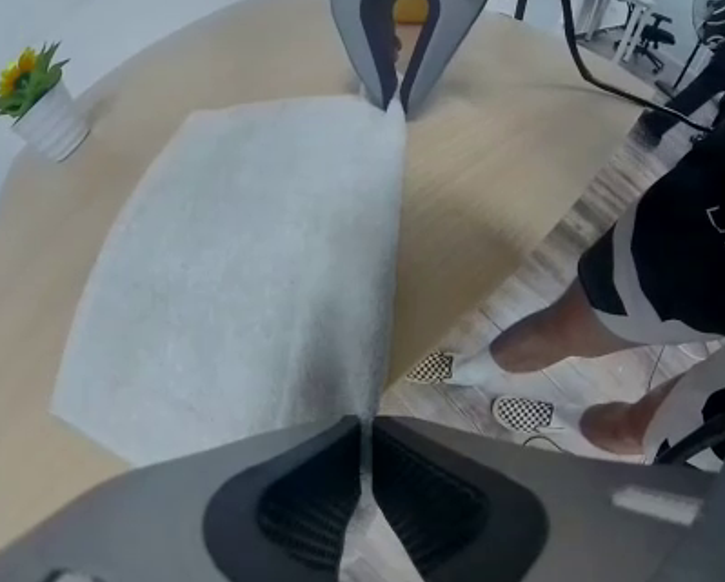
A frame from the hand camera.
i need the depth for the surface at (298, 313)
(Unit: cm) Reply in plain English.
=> It's about 14.1 cm away.
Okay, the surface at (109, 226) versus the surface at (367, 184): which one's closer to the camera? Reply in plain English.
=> the surface at (367, 184)
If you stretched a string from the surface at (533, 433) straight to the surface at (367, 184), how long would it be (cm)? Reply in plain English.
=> About 92.2 cm apart.
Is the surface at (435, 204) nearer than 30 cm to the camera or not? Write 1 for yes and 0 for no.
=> 1
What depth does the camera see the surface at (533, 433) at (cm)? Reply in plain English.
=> That's 72.1 cm.
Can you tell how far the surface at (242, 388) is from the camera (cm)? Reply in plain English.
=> 13.3 cm from the camera.
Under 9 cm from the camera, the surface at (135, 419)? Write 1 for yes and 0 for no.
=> 0
